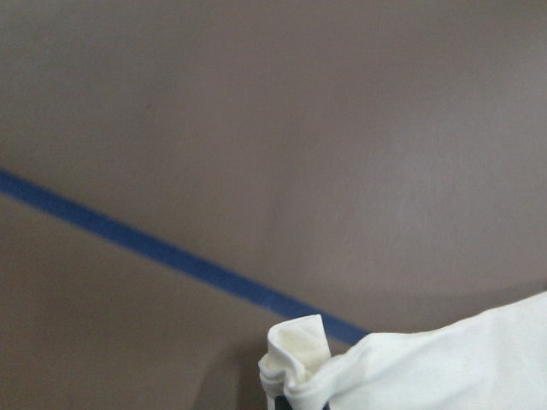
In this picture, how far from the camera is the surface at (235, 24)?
roughly 0.237m
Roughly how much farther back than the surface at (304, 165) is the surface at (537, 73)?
roughly 0.048m
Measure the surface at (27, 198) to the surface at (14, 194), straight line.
roughly 0.007m
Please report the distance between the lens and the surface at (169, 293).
roughly 0.190m
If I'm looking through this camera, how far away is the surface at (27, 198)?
roughly 0.191m
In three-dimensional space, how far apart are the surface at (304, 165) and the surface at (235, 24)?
roughly 0.096m
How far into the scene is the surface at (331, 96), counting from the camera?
roughly 0.235m
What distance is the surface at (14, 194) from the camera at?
roughly 0.190m
